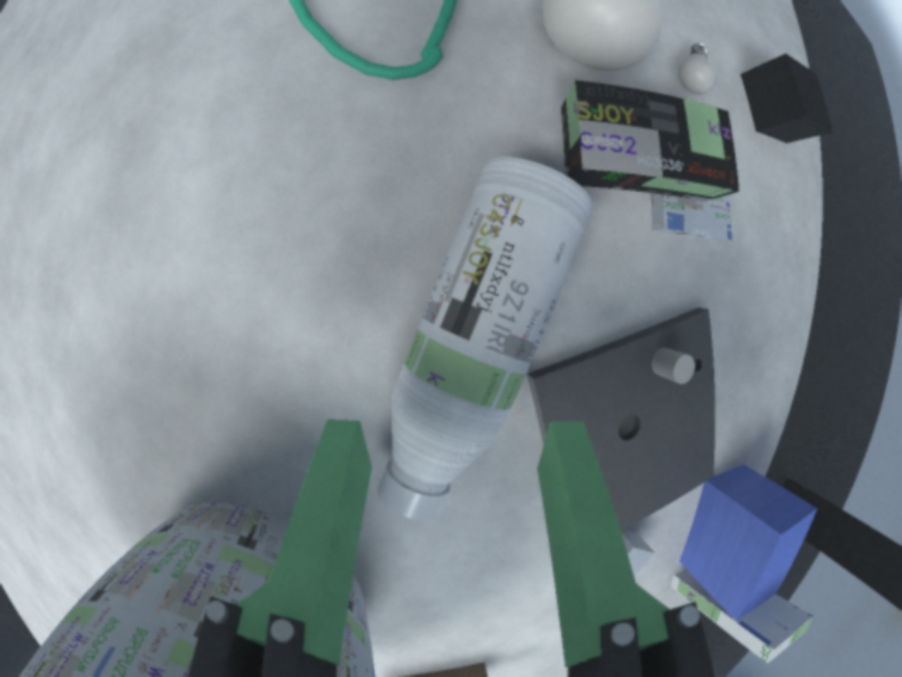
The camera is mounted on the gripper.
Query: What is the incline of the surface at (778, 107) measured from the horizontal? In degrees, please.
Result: 90
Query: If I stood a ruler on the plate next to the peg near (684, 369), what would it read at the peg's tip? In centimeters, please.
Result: 1.9
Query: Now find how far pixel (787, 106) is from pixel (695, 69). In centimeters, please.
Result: 8.3
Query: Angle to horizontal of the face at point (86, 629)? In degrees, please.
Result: 89
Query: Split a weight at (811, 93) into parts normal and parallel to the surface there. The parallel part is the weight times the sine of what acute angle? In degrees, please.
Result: 0
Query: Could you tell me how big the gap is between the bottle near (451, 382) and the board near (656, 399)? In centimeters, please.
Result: 1.5
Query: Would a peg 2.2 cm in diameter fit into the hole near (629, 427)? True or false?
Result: False
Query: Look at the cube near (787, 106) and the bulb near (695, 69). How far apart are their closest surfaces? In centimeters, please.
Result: 5.4
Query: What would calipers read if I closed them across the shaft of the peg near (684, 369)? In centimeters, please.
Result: 1.5
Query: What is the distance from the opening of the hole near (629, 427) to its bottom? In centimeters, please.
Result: 0.6
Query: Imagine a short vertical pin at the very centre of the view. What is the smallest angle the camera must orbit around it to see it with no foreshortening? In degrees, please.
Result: 78
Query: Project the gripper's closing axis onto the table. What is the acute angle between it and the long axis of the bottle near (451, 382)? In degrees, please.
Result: 68
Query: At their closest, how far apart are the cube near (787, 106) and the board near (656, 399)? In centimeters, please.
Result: 15.1
